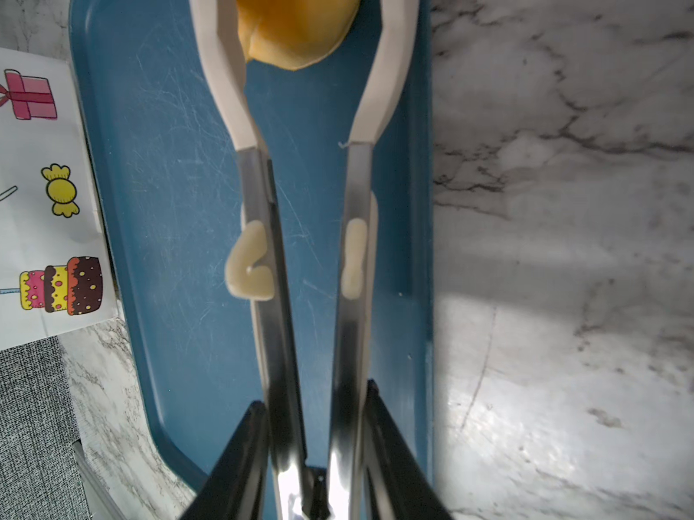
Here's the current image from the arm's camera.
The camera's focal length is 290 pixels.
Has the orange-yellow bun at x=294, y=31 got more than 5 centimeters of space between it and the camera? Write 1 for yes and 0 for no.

1

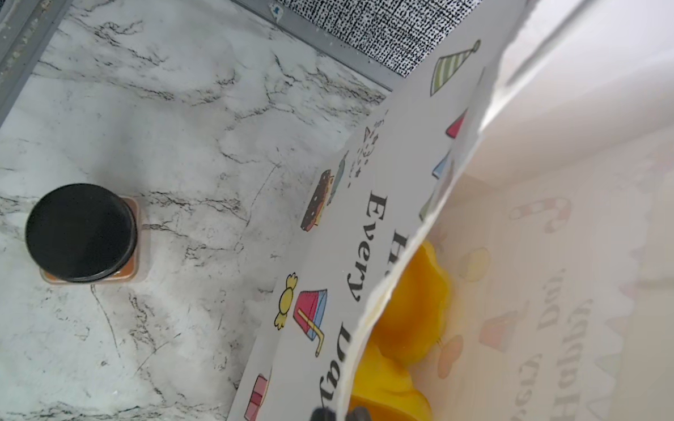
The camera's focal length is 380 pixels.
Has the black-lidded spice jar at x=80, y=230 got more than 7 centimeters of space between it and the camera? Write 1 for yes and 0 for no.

1

